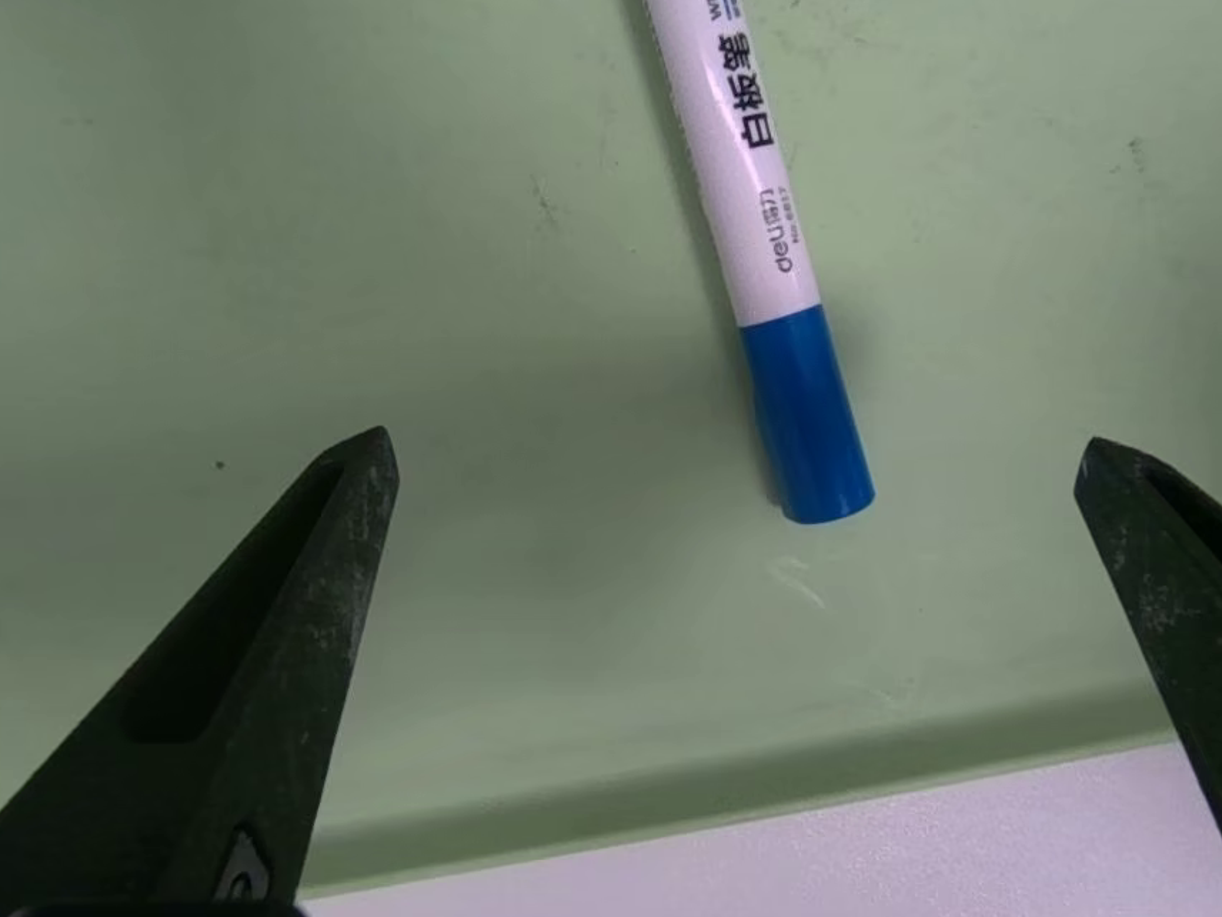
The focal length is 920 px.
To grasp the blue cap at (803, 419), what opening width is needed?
1.7 centimetres

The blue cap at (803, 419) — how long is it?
3.8 centimetres

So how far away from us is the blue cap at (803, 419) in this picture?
16.6 centimetres

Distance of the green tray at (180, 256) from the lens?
16.9 centimetres

